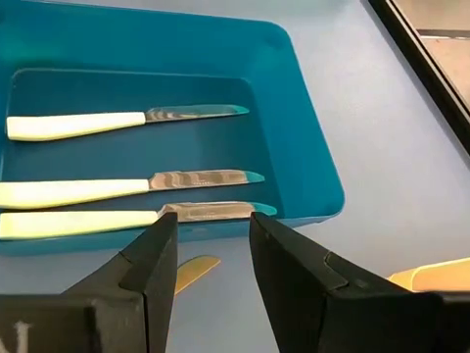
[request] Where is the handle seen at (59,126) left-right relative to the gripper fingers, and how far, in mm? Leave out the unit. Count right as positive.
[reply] -120
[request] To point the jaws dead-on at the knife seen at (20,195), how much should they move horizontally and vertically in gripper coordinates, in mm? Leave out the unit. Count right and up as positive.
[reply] [-135, -40]
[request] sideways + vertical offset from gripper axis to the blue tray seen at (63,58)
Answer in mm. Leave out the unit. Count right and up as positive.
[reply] [-127, 52]
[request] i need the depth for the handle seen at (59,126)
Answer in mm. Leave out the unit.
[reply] 261
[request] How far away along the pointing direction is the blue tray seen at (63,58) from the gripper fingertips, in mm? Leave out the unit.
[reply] 209
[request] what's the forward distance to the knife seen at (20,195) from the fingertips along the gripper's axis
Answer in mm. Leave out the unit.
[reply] 113
